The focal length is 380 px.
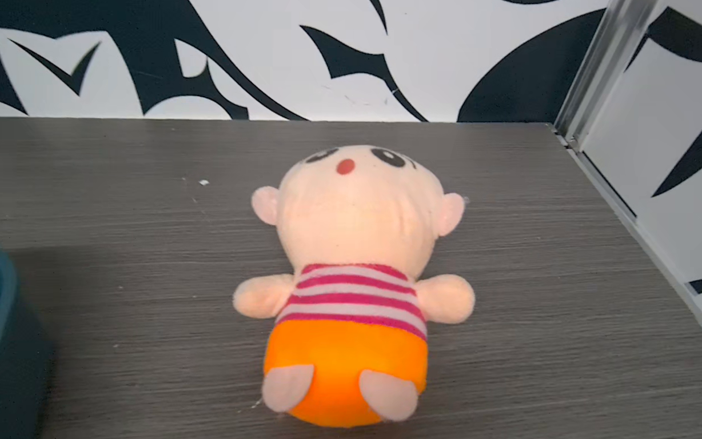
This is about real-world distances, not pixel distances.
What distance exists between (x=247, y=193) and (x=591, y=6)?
1.382 feet

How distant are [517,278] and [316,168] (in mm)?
188

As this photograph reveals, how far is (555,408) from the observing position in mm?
230

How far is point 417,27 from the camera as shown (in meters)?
0.446

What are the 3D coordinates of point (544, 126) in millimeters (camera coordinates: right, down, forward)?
(257, -112, 516)

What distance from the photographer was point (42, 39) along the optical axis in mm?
422

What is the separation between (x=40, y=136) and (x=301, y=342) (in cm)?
40.2

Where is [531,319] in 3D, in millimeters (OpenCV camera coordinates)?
(138, 72, 282)

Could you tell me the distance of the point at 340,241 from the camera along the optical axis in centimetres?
22.5

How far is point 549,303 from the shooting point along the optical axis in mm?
296

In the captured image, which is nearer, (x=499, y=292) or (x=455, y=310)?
(x=455, y=310)

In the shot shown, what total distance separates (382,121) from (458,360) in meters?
0.323

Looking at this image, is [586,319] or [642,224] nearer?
[586,319]

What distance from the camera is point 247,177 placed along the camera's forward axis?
1.291 ft

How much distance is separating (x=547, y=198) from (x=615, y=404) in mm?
219

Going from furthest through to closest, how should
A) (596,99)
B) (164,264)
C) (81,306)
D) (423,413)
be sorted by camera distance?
(596,99), (164,264), (81,306), (423,413)

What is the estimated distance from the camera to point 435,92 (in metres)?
0.488

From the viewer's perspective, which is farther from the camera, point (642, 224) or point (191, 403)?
point (642, 224)

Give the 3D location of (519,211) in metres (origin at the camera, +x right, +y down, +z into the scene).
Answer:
(0.170, -0.005, 0.384)

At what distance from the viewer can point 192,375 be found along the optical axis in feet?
0.772

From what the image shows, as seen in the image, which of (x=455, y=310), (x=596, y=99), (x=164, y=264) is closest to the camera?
(x=455, y=310)

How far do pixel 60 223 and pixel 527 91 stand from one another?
51.4cm

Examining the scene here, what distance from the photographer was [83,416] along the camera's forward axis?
214 mm
